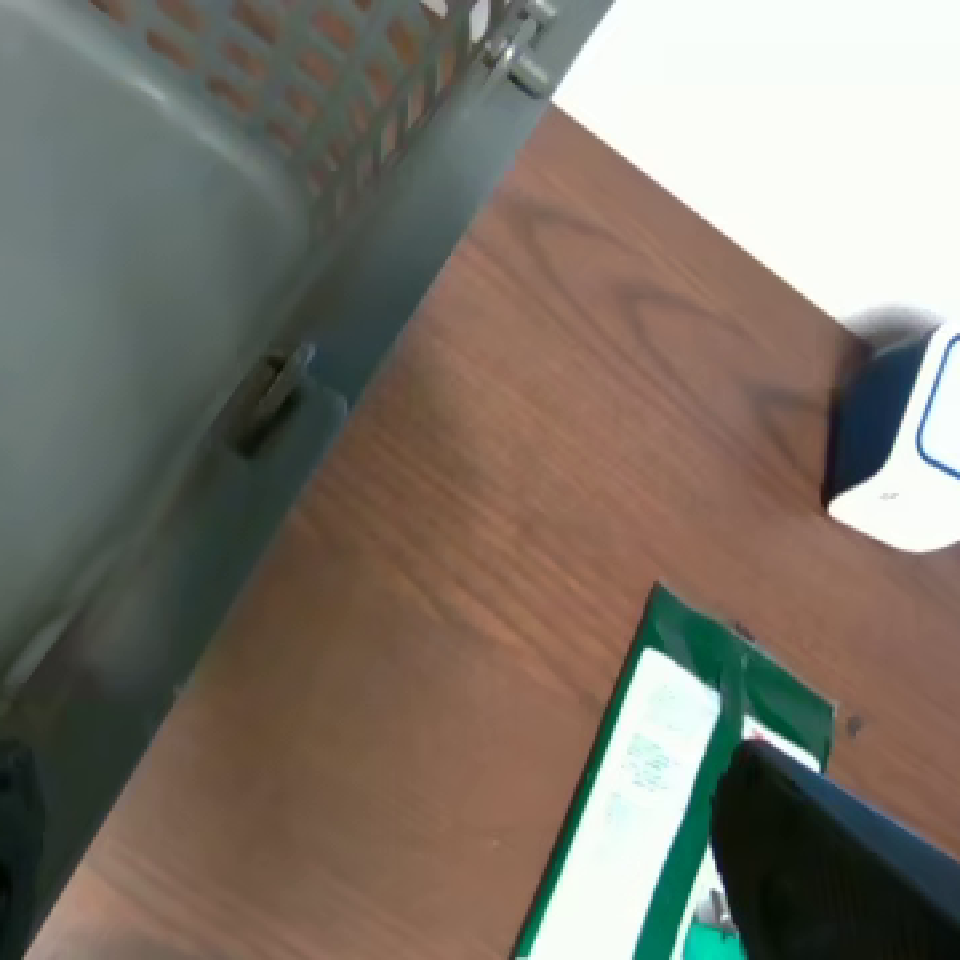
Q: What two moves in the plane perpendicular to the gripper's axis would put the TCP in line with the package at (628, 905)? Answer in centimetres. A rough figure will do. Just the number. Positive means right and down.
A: (+13, +30)
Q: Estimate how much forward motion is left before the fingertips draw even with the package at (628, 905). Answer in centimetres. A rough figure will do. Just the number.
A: 22
